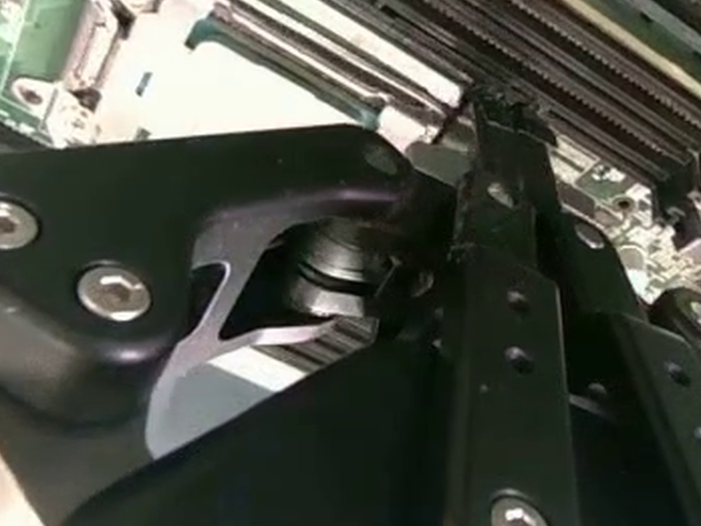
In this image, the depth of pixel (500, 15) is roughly 0.143 meters.
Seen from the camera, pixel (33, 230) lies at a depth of 0.075 meters.
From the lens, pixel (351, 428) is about 0.075 meters away.
